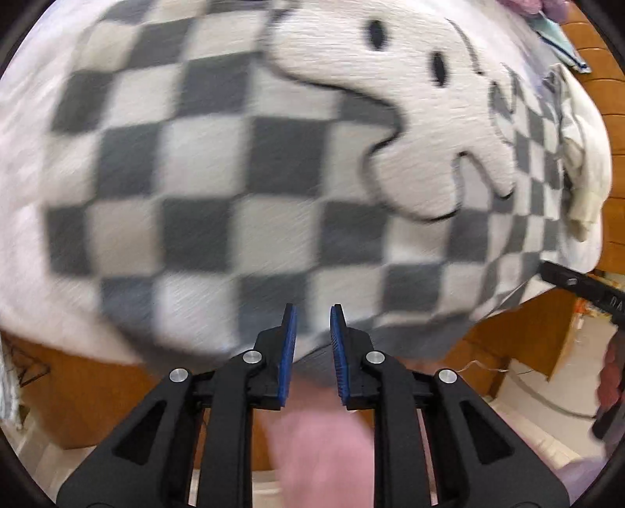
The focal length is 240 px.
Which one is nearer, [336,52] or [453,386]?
[453,386]

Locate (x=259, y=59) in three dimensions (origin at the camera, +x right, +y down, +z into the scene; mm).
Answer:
(-35, -126, 117)

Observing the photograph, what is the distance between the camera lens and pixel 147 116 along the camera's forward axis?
4.46 inches

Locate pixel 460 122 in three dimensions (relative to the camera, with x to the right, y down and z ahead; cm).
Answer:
(11.9, -10.5, 14.6)

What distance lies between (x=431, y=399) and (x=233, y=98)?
0.625 feet

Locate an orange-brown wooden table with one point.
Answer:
(98, 391)

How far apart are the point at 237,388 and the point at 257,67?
171 millimetres

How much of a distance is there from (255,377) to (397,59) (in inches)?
8.20

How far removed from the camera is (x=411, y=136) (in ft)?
0.487

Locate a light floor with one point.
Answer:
(547,410)

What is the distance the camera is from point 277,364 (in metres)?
0.077

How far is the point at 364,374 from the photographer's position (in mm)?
84

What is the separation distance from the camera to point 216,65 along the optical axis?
11.3cm

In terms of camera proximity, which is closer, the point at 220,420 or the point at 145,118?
the point at 220,420

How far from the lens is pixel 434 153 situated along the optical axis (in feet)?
0.504

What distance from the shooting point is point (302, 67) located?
12.1cm

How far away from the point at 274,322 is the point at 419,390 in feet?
0.386

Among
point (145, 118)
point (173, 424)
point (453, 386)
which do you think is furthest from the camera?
point (145, 118)

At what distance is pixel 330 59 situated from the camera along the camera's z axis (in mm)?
121
